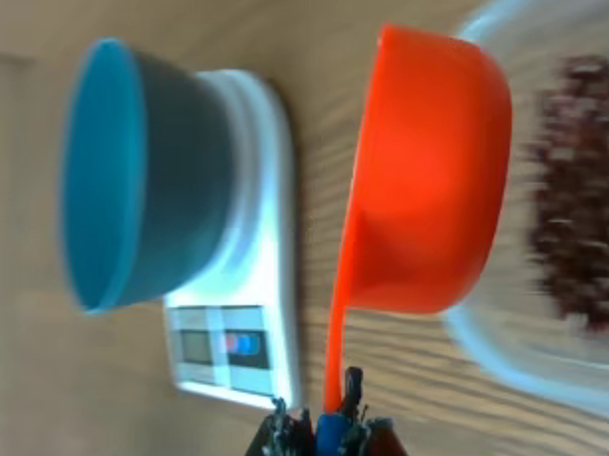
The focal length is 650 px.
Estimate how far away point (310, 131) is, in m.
0.395
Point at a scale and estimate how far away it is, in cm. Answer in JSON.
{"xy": [231, 308], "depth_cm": 41.5}
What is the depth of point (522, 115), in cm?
22.2
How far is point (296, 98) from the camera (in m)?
0.410
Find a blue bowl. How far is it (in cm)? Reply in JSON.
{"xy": [147, 179], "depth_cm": 32.7}
